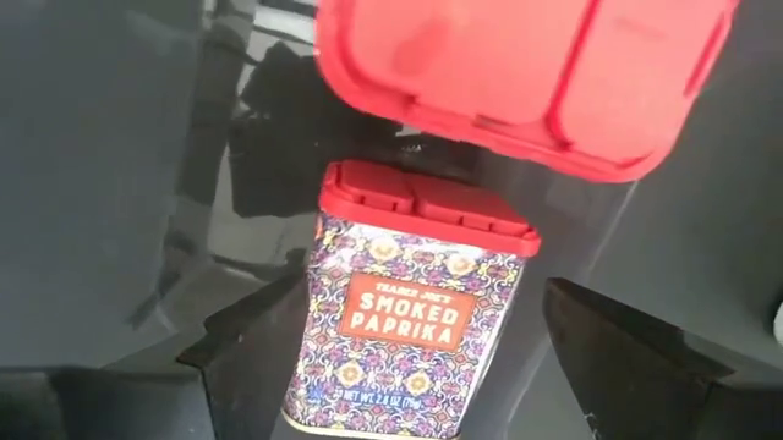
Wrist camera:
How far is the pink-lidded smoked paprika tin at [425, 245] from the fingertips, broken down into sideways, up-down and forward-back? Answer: left by 2 millimeters, then up by 12 millimeters, then forward by 3 millimeters
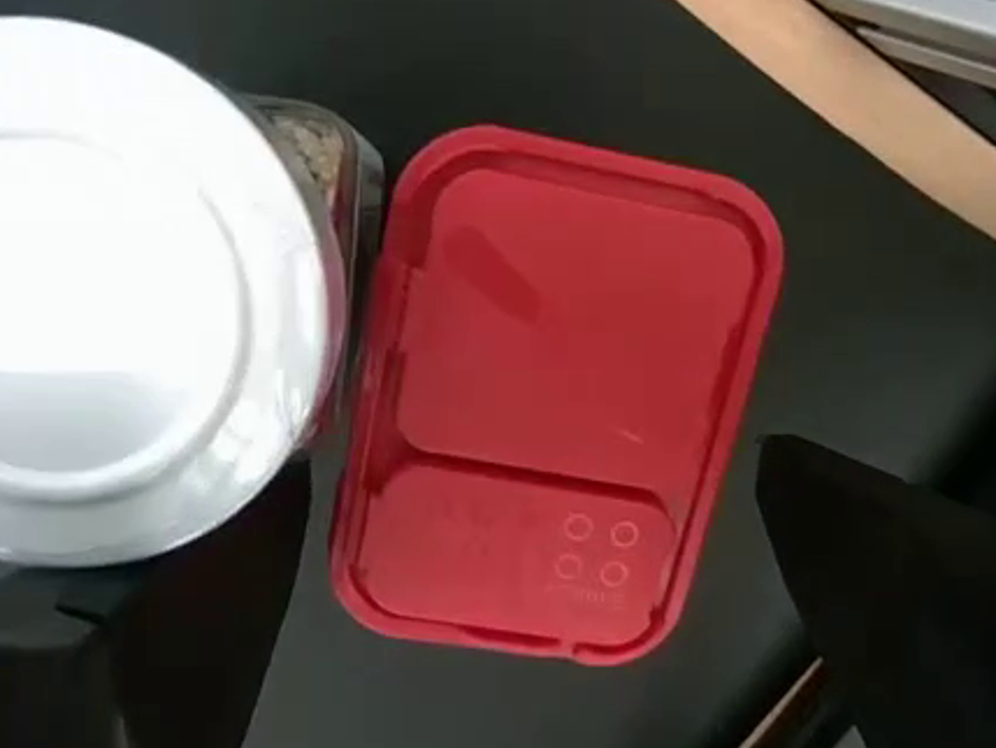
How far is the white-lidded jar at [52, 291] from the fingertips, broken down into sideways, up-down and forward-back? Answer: left by 44 millimeters, then up by 39 millimeters, then back by 37 millimeters
